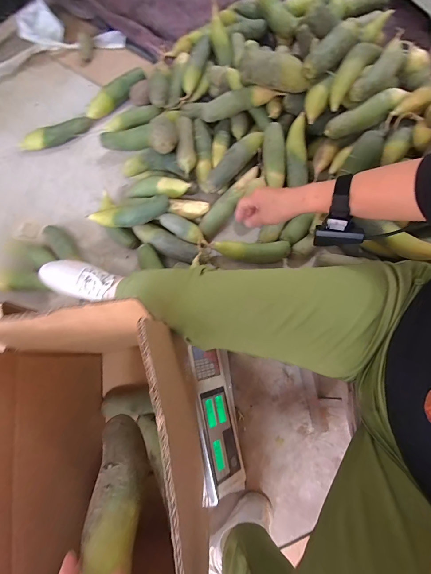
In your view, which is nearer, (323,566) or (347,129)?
(323,566)

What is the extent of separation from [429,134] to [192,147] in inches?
22.71

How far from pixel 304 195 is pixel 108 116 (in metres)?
0.834

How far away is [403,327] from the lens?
33.9cm

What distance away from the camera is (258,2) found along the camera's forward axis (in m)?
0.915

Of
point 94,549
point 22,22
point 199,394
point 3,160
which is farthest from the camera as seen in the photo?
point 22,22

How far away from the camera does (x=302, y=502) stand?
61.1 cm

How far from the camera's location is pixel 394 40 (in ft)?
2.160

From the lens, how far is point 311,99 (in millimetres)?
644

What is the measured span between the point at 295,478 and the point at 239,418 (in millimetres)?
189

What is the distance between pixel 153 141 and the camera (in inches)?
27.91

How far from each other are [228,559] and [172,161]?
90.8 centimetres

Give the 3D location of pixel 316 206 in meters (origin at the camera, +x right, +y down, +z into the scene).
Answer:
(0.154, -0.123, 0.401)

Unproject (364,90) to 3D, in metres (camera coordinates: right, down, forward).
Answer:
(0.346, -0.458, 0.612)

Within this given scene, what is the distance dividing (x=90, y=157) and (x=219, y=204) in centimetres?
48.3

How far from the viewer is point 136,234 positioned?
74.3 cm

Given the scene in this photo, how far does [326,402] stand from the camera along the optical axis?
0.624 m

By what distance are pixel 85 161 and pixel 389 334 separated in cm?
96.4

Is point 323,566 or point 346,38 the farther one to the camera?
point 346,38

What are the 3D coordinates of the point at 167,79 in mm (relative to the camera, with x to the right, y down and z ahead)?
(-155, -674, 855)

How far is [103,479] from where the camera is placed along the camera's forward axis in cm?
28.1

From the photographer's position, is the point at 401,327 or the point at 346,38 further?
the point at 346,38

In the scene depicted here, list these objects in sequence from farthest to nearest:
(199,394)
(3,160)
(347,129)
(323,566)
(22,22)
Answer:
1. (22,22)
2. (3,160)
3. (347,129)
4. (199,394)
5. (323,566)
